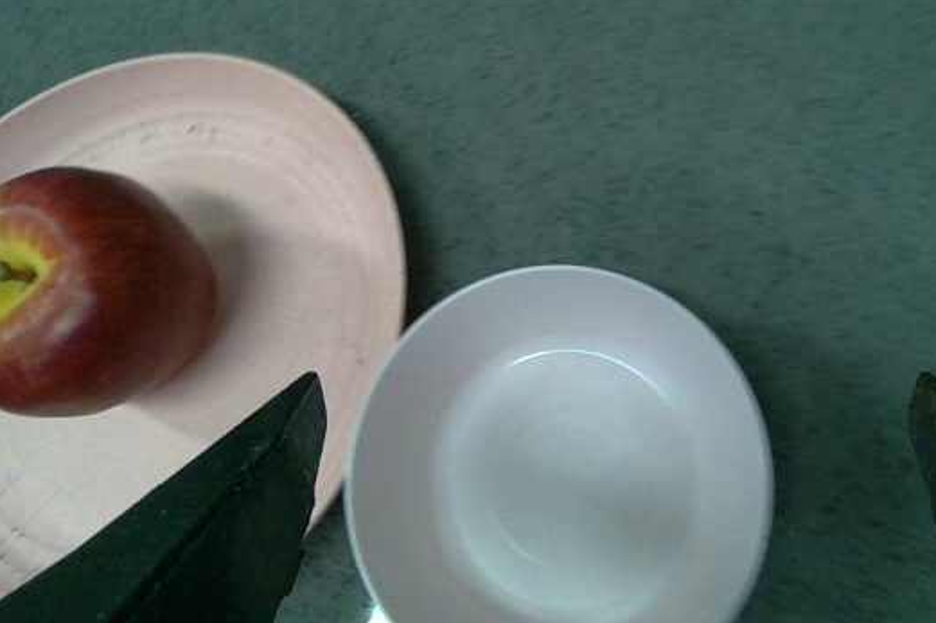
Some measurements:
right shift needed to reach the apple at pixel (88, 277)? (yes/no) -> No
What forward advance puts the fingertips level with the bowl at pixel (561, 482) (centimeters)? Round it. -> Approx. 9 cm.
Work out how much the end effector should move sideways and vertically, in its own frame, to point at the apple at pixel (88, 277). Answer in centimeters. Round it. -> The gripper should go 14 cm to the left and 5 cm down.
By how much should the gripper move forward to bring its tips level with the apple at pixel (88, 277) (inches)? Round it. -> Estimated 4 in.
